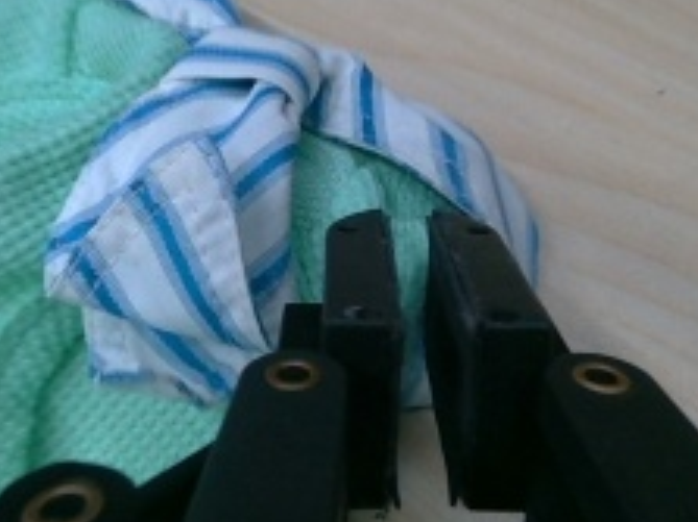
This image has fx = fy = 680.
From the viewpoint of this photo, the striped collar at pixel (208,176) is 4 inches away.
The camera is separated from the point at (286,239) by 4 inches.
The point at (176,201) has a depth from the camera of 4 inches.
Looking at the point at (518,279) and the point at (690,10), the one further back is the point at (690,10).
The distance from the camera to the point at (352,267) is 3 inches.
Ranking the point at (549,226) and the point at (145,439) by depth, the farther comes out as the point at (549,226).
